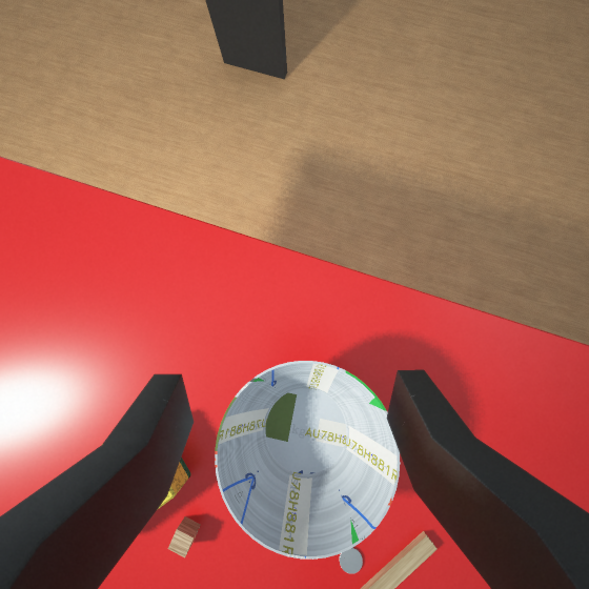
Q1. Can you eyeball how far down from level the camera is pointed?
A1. 82 deg

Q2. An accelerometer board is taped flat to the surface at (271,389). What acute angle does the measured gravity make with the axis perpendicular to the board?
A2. 58 deg

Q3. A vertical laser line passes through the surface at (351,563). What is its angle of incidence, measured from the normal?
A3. 0 deg

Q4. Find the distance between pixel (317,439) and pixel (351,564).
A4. 12.6 centimeters

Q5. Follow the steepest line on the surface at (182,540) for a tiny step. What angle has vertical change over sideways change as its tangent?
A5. 1 deg

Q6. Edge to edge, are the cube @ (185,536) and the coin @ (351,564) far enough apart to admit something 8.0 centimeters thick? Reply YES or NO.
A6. YES

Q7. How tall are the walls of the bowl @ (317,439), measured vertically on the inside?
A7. 5.8 centimeters

